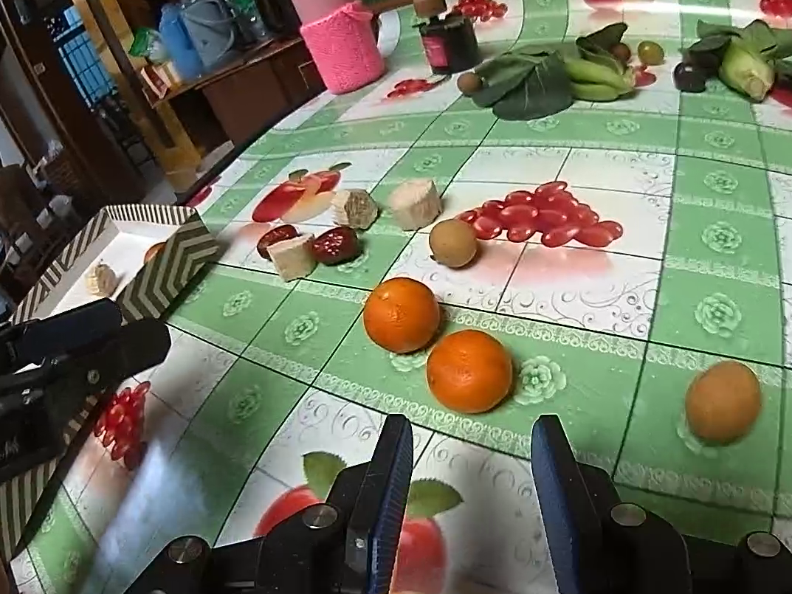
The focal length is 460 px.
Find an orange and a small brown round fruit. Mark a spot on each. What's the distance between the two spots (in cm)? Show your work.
Orange: pixel (470, 371), depth ≈ 15.8 cm
Small brown round fruit: pixel (725, 401), depth ≈ 12.6 cm
Offset in the image plane ≈ 8.1 cm
Depth offset = 15.8 − 12.6 = 3.2 cm
Total distance = √(offset in the image plane² + depth offset²) = √(8.1² + 3.2²) = 8.7 cm
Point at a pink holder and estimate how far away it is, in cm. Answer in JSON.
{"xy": [343, 48], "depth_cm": 44.7}
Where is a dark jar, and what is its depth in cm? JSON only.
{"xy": [450, 41], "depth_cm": 40.9}
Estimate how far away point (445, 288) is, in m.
0.221
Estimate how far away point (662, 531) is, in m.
0.072
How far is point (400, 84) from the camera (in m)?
0.455
